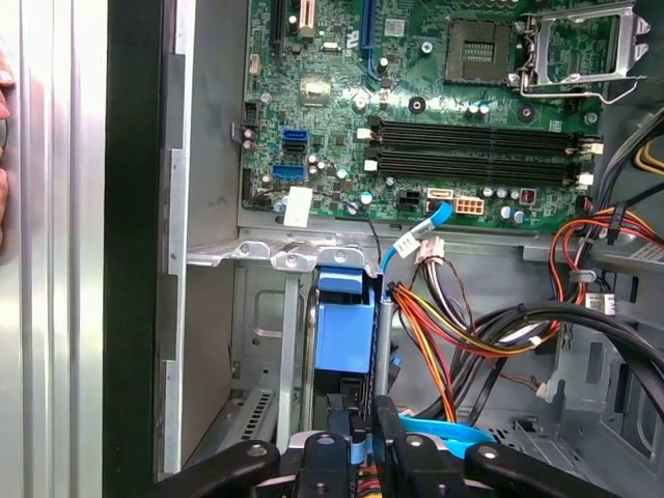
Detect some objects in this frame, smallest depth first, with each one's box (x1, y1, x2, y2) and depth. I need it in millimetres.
blue plastic drive bracket: [315, 267, 376, 374]; 159 mm
black cable bundle: [490, 302, 664, 419]; 204 mm
metal CPU socket bracket: [515, 1, 651, 104]; 273 mm
black RAM slot: [270, 0, 286, 65]; 277 mm
black RAM slot: [369, 116, 579, 157]; 283 mm
black RAM slot: [369, 150, 577, 185]; 285 mm
green motherboard: [241, 0, 615, 231]; 287 mm
white cable connector: [415, 237, 445, 265]; 293 mm
metal computer case: [156, 0, 664, 496]; 316 mm

